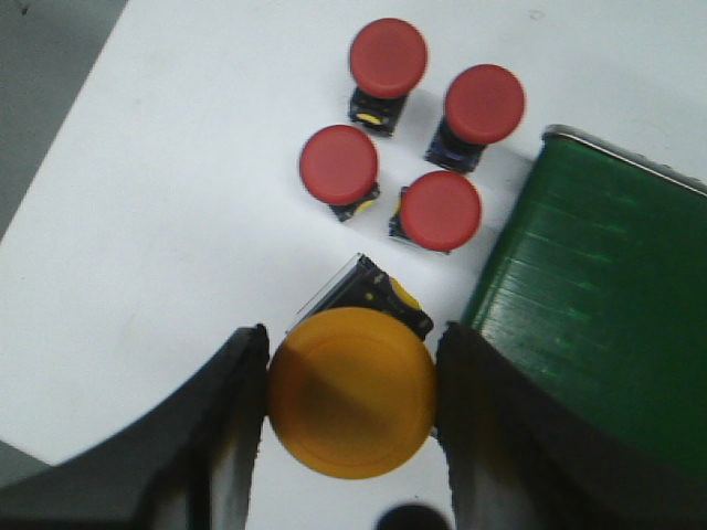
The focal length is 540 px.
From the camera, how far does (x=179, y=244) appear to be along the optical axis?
1.078 ft

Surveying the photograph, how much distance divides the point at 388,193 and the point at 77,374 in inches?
8.42

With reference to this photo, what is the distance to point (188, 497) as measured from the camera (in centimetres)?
7.0

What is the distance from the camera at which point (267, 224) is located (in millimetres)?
328

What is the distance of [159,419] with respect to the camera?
81mm

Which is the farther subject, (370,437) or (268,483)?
(268,483)

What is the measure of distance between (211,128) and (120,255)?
94 millimetres

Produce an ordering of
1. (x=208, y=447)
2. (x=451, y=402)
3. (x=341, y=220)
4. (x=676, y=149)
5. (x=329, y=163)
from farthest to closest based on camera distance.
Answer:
(x=676, y=149)
(x=341, y=220)
(x=329, y=163)
(x=451, y=402)
(x=208, y=447)

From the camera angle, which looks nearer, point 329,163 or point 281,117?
point 329,163

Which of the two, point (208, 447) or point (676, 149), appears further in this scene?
point (676, 149)

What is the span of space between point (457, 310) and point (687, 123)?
0.583 feet

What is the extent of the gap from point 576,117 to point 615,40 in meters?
0.054

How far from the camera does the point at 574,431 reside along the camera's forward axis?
8.0cm

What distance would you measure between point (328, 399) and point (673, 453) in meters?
0.207

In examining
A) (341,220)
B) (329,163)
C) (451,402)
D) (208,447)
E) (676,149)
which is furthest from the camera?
(676,149)

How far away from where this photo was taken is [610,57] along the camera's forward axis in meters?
0.330

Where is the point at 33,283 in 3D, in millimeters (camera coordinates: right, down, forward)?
(-193, 26, 328)

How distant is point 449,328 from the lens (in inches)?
4.95

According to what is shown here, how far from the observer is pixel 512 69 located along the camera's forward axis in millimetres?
330

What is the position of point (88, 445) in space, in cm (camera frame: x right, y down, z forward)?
(-15.6, 12.1, 32.1)

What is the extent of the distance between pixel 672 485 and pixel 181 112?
32.3 centimetres

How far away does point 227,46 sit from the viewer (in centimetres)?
33.6

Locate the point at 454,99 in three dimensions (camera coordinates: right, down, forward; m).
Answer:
(0.047, -0.066, 0.255)
